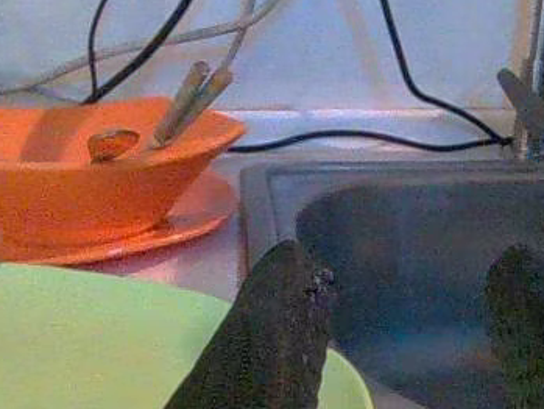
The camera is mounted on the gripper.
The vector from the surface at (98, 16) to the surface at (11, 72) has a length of 8.8 centimeters.
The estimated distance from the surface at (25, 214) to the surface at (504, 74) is 36.9 centimeters.
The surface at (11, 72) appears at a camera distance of 55.6 centimeters.
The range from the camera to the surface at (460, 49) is 56.4 centimeters.
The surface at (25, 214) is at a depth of 32.7 centimeters.
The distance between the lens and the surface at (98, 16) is 53.8 centimeters.
